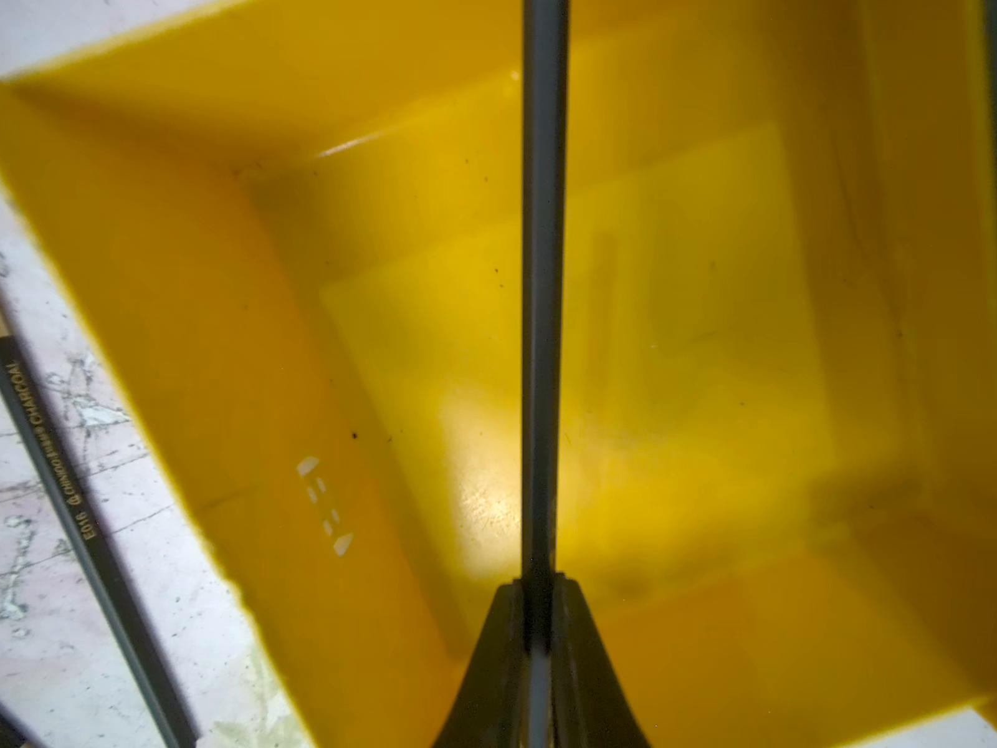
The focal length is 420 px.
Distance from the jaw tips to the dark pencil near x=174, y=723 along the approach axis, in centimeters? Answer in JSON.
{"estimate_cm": 2.1}
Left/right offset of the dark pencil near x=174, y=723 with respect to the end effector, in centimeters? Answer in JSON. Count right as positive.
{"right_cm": -13.5}
